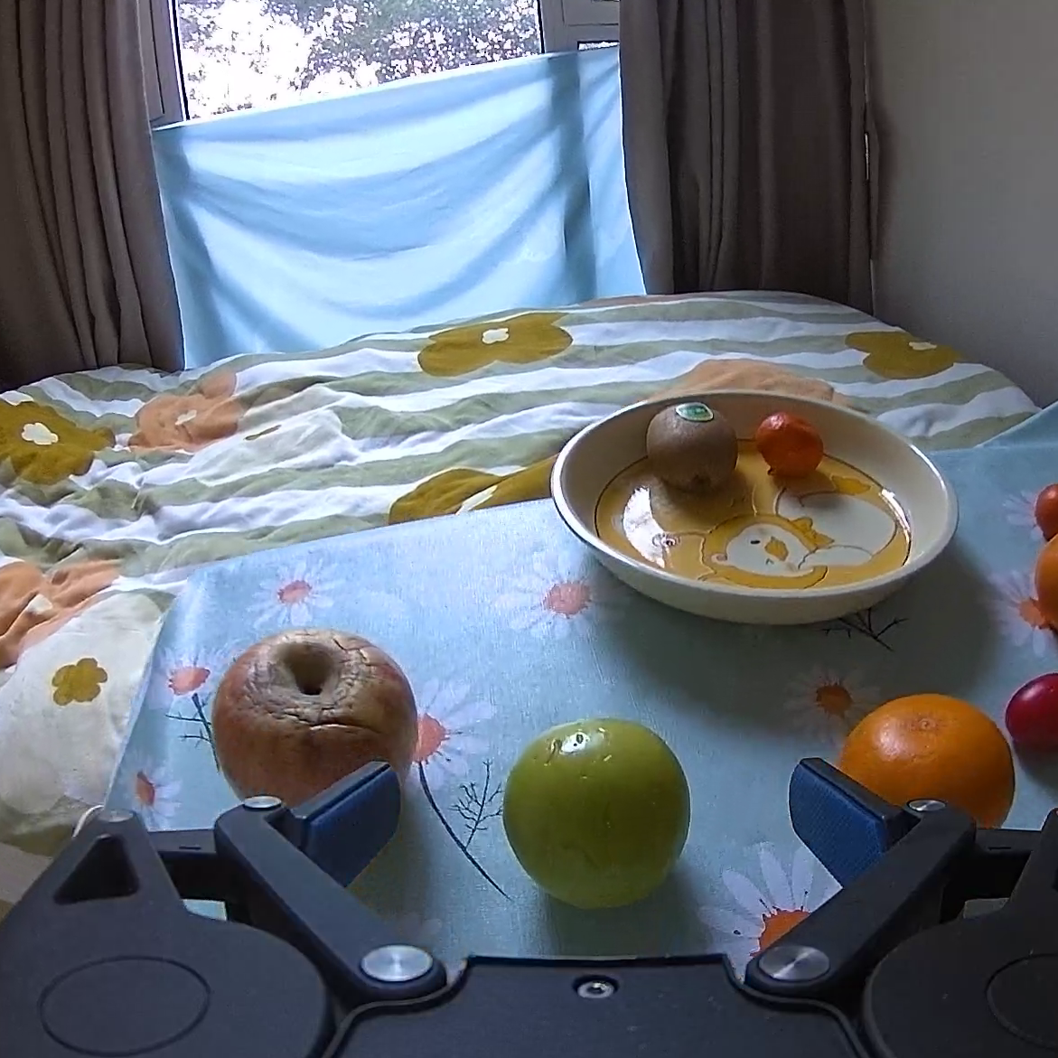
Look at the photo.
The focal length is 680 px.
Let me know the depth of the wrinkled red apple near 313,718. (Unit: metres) Approx. 0.187 metres
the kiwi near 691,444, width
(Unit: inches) Approx. 1.9 inches
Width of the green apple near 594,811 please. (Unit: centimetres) Approx. 5.3 centimetres
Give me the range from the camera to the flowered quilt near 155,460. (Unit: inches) Approx. 36.3 inches
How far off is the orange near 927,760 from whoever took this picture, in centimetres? Approx. 17.7 centimetres
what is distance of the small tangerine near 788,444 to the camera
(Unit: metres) Approx. 0.346 metres
